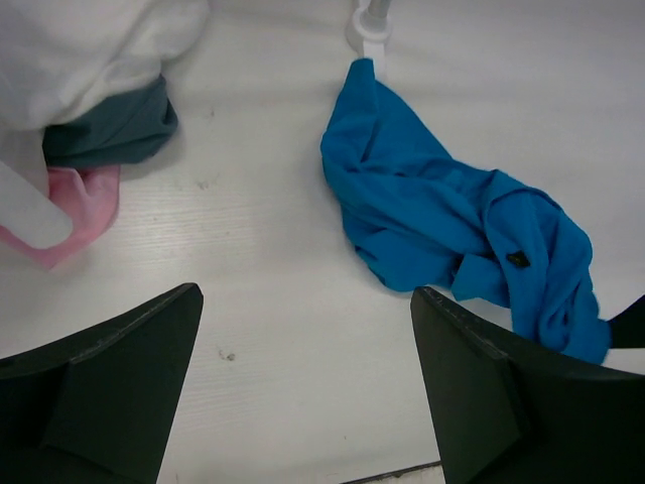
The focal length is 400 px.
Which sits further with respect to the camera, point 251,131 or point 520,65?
point 520,65

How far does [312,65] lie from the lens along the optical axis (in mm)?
501

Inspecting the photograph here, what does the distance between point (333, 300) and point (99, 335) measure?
35.0cm

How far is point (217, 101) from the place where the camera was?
46.3 cm

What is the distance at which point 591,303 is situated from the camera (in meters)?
0.351

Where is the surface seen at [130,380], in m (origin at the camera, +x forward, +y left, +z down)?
(0.096, 0.046, 0.033)

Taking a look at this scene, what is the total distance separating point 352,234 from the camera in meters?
0.436

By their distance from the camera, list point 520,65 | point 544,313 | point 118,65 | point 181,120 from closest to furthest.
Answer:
point 544,313, point 118,65, point 181,120, point 520,65

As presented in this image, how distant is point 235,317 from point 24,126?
0.813ft

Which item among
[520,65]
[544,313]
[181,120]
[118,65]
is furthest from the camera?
[520,65]

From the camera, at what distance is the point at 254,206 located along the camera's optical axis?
17.43 inches

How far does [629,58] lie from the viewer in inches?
24.22

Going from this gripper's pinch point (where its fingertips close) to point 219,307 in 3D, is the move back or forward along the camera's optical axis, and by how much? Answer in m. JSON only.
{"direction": "forward", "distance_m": 0.261}

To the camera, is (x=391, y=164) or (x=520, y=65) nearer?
(x=391, y=164)

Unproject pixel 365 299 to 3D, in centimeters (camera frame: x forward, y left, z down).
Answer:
(44.3, -5.3, 5.8)

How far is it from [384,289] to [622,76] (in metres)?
0.528

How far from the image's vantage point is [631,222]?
0.541m

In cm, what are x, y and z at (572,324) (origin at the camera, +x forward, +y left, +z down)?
(34.3, -22.4, 6.7)

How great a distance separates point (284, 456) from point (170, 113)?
1.240 feet

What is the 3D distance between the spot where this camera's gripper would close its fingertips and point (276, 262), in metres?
0.286

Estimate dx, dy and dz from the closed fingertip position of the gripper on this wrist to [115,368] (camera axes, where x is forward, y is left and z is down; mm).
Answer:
(-60, 41, 11)

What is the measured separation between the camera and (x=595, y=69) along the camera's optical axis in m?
0.597

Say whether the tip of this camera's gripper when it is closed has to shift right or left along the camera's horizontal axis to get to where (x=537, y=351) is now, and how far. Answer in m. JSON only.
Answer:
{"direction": "right", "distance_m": 0.053}

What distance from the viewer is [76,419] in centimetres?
7.5

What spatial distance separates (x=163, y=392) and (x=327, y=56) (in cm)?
49.1

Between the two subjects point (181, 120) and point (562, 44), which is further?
point (562, 44)

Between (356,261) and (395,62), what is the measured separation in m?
0.283
